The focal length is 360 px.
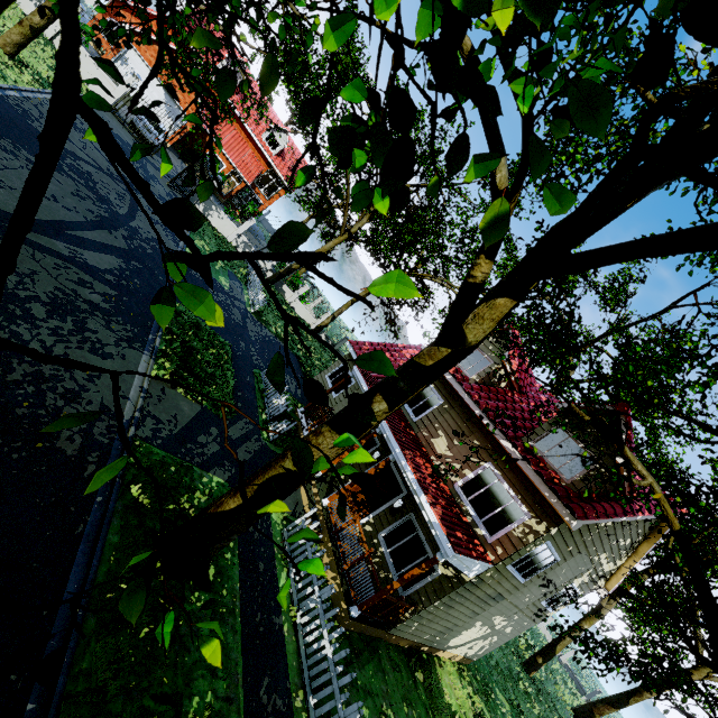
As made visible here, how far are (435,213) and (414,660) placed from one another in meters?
24.9

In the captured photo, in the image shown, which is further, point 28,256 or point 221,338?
point 221,338

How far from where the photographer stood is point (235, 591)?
6.91 m

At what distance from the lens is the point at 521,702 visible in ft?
58.5

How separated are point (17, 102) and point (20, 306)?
10060mm

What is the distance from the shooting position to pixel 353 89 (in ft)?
3.97

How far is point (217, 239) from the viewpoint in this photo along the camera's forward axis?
23.8 m

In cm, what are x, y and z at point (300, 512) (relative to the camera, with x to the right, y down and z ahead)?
(-176, 459, 1076)

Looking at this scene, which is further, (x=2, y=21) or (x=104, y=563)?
(x=2, y=21)

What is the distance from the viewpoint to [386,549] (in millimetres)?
11461

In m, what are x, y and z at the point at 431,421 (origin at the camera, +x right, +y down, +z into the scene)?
(2.74, 2.36, 13.59)

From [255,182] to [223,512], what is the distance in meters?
37.8

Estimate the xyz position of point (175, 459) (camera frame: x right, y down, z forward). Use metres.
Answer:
(-3.98, 2.18, 7.79)

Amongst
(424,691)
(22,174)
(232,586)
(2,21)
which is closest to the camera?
(232,586)

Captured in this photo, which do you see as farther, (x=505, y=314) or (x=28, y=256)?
(x=28, y=256)

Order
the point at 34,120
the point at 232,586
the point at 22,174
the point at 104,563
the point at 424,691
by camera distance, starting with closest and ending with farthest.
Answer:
1. the point at 104,563
2. the point at 232,586
3. the point at 22,174
4. the point at 424,691
5. the point at 34,120

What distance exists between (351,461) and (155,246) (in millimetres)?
15798

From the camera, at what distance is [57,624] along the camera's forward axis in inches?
174

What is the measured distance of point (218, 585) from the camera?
6.68 meters

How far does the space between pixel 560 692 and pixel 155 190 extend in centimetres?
4411

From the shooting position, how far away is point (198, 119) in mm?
2289

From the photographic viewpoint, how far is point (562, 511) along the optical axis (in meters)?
9.20

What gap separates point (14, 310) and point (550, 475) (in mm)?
12918
